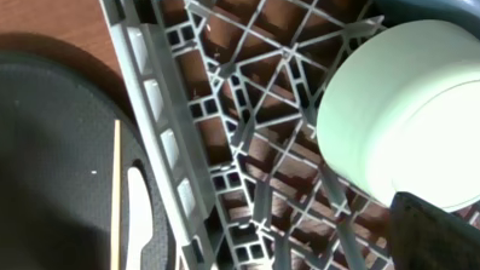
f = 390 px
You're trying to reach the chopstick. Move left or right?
left
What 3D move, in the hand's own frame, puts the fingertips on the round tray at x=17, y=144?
left by 7.0 in; down by 6.0 in; forward by 10.5 in
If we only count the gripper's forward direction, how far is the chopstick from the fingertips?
9.8 in
